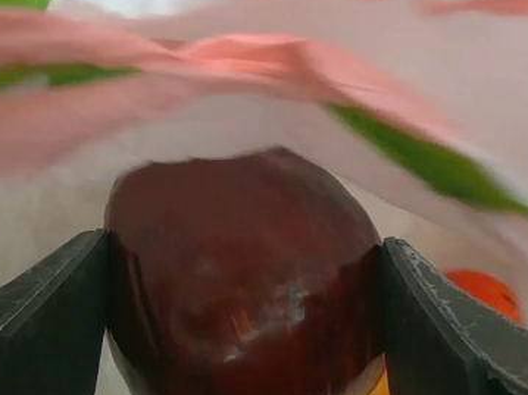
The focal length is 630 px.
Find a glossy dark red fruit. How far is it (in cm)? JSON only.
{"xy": [243, 304], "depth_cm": 11.6}
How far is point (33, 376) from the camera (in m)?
0.094
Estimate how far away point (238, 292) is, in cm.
11.7
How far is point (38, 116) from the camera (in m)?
0.213
